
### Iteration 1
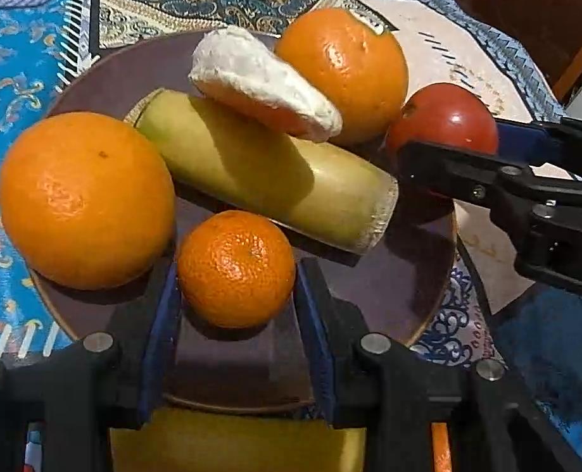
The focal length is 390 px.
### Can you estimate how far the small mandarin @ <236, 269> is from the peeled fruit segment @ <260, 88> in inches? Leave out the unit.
2.0

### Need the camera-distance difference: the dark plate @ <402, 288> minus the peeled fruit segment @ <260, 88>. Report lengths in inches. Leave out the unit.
2.3

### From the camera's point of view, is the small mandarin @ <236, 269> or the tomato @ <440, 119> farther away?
tomato

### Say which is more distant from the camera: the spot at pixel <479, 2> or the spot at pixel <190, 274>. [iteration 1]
spot at pixel <479, 2>


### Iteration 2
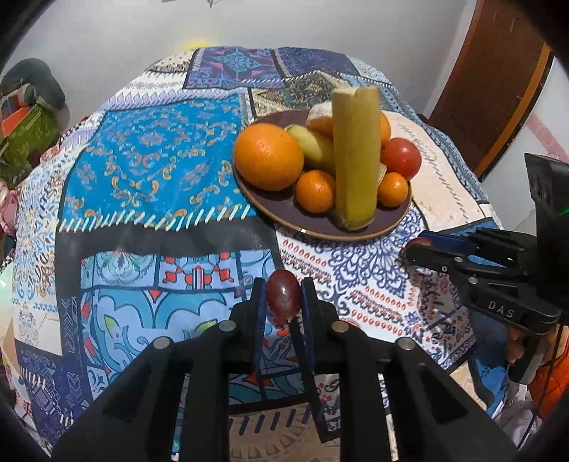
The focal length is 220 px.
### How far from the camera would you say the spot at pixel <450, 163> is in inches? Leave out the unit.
11.8

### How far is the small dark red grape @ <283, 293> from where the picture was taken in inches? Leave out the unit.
4.7

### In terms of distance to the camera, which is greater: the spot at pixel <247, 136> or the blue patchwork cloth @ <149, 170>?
blue patchwork cloth @ <149, 170>

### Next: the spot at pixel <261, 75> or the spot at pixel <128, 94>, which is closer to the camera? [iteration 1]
spot at pixel <261, 75>

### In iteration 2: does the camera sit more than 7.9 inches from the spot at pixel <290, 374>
Nope.

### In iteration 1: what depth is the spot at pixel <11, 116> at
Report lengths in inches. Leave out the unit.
5.8

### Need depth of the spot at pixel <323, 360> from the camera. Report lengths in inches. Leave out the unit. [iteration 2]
2.6

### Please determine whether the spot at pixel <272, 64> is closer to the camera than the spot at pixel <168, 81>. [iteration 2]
Nope.

